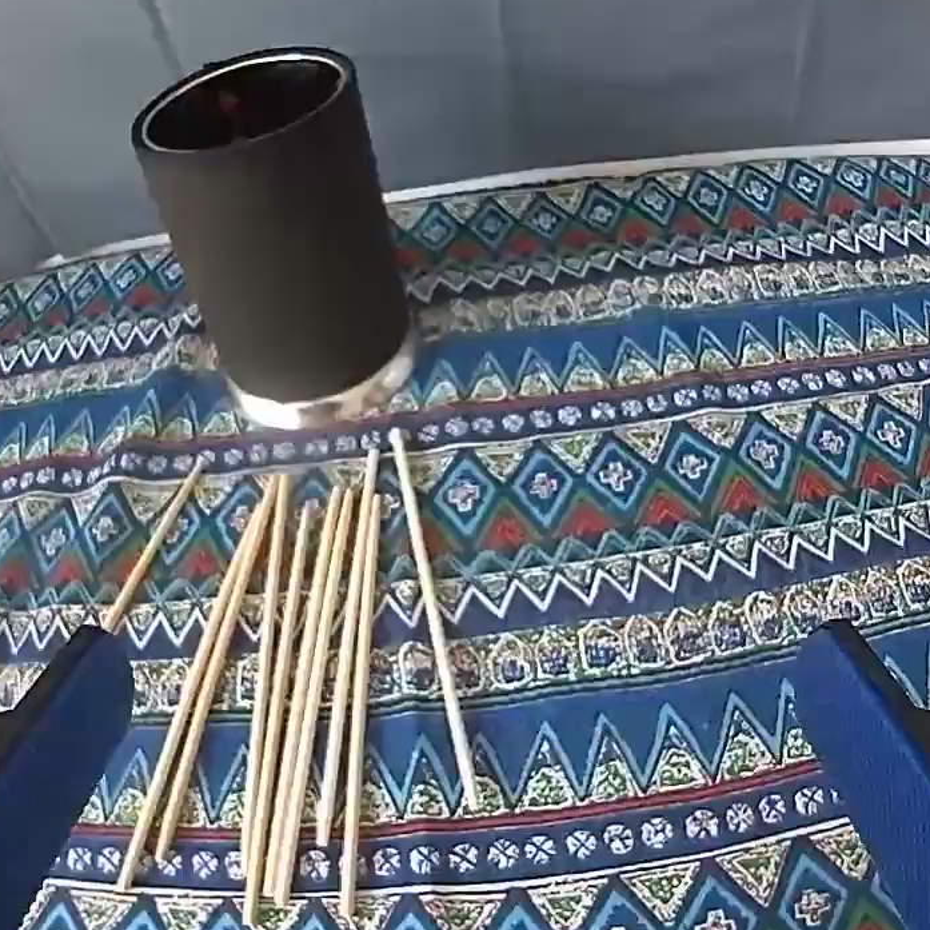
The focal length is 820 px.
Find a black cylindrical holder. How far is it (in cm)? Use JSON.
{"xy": [258, 155], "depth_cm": 32.6}
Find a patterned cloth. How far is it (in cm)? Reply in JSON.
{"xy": [703, 414], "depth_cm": 40.1}
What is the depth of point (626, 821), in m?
0.28
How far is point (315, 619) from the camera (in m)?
0.35
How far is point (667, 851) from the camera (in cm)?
26.4
